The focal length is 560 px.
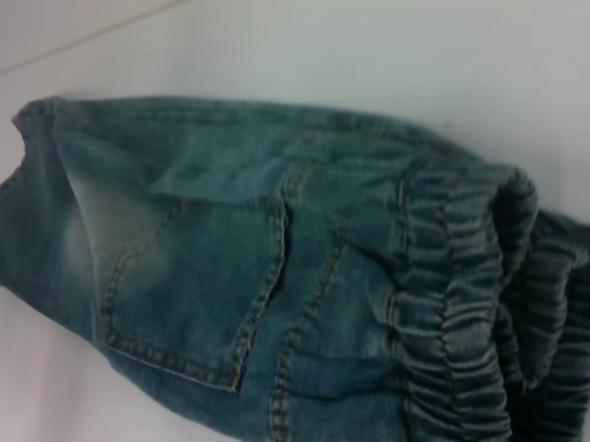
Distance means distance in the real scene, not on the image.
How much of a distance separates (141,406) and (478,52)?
30.1 cm

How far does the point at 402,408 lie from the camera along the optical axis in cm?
23.1

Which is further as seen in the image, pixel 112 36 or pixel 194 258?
pixel 112 36

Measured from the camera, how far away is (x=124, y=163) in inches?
16.80

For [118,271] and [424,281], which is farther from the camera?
[118,271]

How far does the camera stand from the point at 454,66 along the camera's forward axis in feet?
0.976

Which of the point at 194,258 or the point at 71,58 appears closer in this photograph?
the point at 194,258

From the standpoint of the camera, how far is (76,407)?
416mm

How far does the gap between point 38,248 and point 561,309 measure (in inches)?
17.23

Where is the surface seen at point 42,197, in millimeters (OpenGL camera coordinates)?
(-236, 23, -516)

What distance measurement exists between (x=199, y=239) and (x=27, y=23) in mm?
439

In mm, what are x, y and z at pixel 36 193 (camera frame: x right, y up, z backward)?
(-246, 27, -524)

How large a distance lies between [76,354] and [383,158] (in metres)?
0.305

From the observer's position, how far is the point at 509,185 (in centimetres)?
21.4

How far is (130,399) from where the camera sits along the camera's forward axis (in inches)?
15.08

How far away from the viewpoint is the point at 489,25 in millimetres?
292

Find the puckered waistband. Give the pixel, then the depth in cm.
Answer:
(452, 304), 21.1 cm

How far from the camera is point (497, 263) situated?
0.207m
